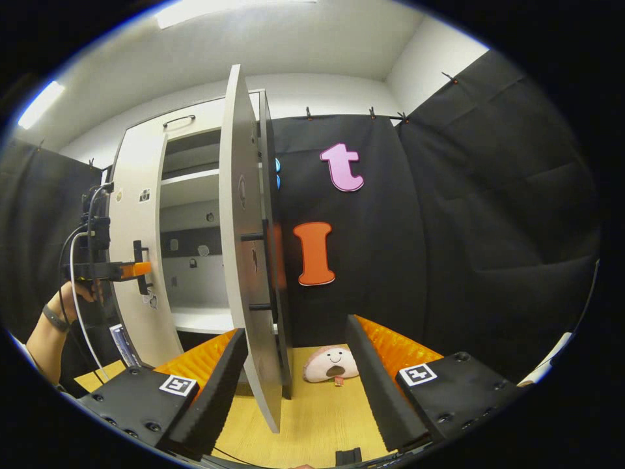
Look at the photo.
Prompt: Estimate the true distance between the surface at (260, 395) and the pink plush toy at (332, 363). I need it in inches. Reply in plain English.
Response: Looks like 18.6 in.

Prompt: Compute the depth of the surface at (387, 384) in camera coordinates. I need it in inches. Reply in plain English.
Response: It's roughly 2.5 in from the lens.

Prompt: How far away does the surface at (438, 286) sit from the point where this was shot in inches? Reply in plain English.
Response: Looks like 31.2 in.

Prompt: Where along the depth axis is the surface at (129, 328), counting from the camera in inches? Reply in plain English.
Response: Estimated at 15.7 in.

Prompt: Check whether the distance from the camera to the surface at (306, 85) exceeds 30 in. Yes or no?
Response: yes

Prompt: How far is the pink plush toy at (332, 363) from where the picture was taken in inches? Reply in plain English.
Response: That's 22.9 in.

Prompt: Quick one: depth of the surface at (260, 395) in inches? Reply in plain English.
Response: Maybe 8.0 in.

